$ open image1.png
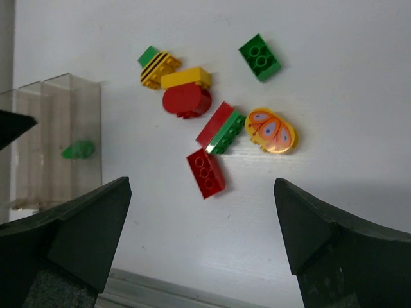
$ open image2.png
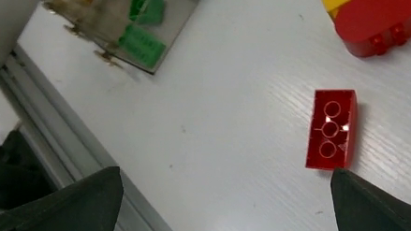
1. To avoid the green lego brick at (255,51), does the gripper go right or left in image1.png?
left
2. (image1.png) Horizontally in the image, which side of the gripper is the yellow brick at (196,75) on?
left
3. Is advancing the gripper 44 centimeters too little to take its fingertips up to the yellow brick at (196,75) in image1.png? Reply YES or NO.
NO
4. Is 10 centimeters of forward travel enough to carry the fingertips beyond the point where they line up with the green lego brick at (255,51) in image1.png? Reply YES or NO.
NO
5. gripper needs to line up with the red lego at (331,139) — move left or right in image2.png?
right
